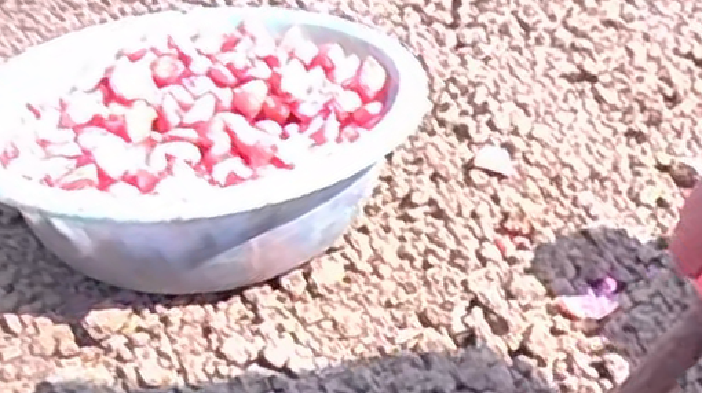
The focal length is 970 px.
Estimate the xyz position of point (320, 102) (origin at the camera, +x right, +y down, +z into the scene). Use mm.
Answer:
(-23, -69, 711)

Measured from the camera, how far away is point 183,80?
75.4 cm

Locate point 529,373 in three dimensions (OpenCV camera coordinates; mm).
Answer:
(105, 104, 574)

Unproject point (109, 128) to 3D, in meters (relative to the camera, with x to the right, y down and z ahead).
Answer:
(-0.182, -0.051, 0.725)

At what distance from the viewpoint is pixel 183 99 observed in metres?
0.74

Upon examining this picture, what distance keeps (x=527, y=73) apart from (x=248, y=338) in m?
0.42

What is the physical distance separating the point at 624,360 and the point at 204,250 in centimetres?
26.0

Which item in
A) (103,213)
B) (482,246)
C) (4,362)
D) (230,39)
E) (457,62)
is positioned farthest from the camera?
(457,62)

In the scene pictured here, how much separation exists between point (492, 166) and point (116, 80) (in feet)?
0.99

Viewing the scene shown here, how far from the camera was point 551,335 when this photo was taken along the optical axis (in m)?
0.59

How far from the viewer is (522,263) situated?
2.191 ft

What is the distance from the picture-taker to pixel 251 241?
1.947 ft

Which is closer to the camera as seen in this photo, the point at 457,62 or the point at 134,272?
the point at 134,272

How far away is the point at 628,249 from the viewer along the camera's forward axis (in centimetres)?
67.3

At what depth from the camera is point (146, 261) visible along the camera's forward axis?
59.1 cm

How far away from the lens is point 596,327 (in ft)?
1.97

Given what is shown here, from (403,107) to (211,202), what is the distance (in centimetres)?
16.5

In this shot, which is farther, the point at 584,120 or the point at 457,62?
the point at 457,62

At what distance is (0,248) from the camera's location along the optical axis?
710 millimetres

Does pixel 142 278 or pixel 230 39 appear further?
pixel 230 39

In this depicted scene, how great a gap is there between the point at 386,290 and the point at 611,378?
15.8 centimetres

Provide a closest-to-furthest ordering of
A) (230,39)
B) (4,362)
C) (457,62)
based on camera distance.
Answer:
(4,362), (230,39), (457,62)

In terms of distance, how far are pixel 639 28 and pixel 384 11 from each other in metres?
0.26
